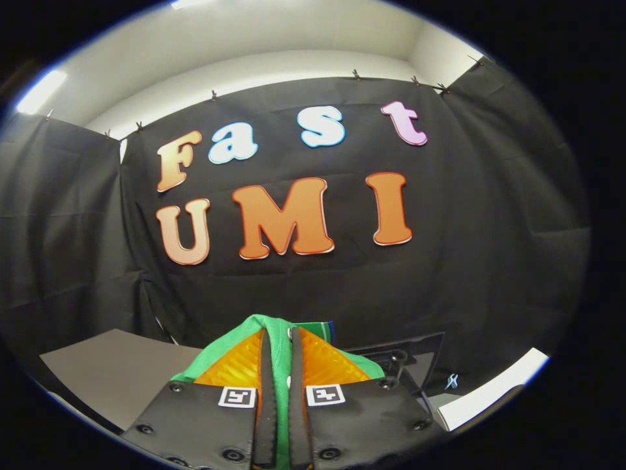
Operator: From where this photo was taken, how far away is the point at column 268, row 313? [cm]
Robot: About 86.2 cm from the camera.
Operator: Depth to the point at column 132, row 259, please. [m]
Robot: Roughly 0.895 m from the viewpoint.
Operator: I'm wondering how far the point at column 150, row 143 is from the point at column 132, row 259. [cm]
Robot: Around 85.3 cm.
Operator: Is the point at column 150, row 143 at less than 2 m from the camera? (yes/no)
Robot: yes
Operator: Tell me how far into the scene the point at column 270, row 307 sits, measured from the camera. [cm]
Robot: About 85.8 cm from the camera.
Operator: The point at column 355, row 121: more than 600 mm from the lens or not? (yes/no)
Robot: yes
